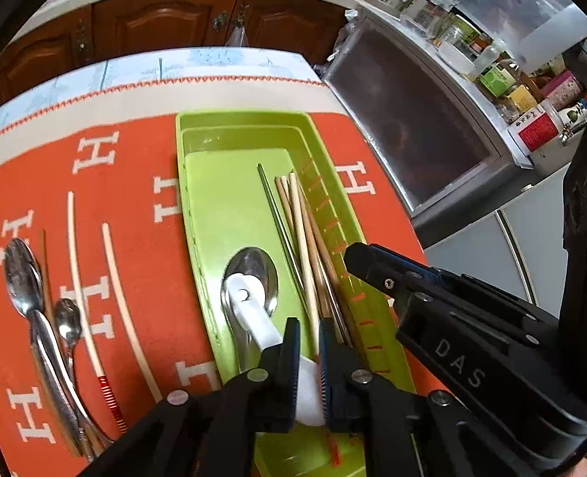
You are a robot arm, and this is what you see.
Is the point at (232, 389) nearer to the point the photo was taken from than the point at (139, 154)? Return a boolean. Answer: True
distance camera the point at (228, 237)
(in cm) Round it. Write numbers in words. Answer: Nineteen centimetres.
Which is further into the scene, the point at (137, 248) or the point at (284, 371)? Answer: The point at (137, 248).
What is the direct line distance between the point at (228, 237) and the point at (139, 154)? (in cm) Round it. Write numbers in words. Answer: Twelve centimetres.
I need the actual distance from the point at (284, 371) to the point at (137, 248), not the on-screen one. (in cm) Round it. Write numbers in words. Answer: Fifteen centimetres.
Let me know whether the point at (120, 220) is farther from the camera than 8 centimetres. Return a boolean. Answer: True
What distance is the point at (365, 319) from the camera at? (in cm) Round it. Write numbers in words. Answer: Eighteen centimetres.
